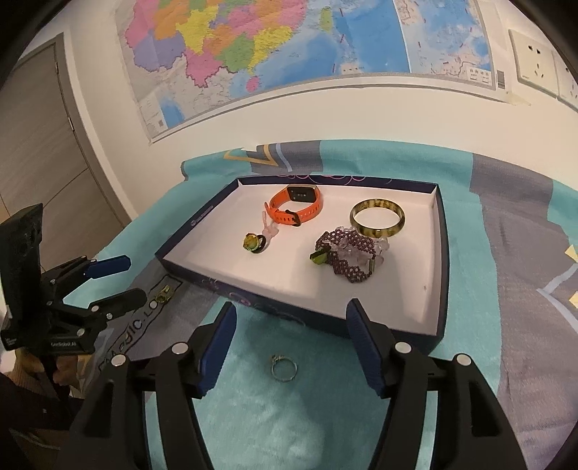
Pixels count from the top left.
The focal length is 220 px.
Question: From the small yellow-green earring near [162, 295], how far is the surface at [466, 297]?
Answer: 31.2 cm.

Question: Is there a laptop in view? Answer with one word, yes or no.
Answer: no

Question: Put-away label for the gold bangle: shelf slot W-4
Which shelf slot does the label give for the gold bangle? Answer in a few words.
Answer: slot W-4

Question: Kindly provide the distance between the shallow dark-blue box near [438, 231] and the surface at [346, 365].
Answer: 14.9 cm.

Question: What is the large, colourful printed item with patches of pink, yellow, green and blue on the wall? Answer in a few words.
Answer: a map

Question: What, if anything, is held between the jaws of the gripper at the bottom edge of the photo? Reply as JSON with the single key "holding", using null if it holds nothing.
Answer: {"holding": null}

